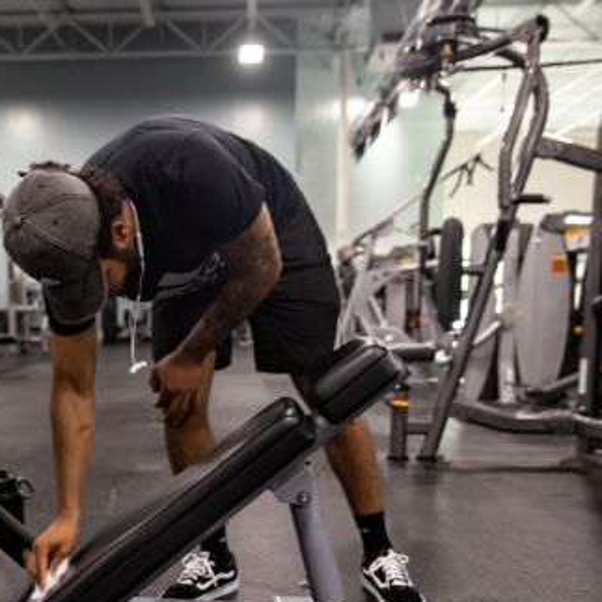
Is the black sneaker at (204, 578)'s width bigger than 0.8 feet? Reply YES or NO. -> NO
Determine the distance from the black sneaker at (204, 578) to the gray baseball cap at (56, 241). In feet, please. A rough figure will do. Just the number. -> 3
Does the width of the gray baseball cap exceed 0.9 feet? Reply YES or NO. -> NO
